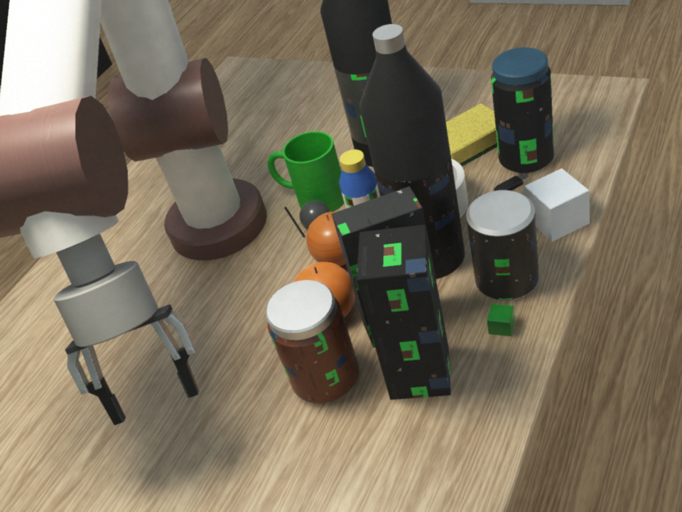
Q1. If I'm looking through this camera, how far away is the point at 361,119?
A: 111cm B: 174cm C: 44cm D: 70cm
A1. A

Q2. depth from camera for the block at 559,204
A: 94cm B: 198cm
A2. A

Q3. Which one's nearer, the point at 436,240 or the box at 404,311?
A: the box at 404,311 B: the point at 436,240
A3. A

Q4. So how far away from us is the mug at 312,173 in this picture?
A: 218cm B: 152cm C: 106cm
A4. C

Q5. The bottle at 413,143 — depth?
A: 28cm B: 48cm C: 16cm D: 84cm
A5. D

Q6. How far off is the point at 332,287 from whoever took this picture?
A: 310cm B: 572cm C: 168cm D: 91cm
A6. D

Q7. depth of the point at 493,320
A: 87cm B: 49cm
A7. A

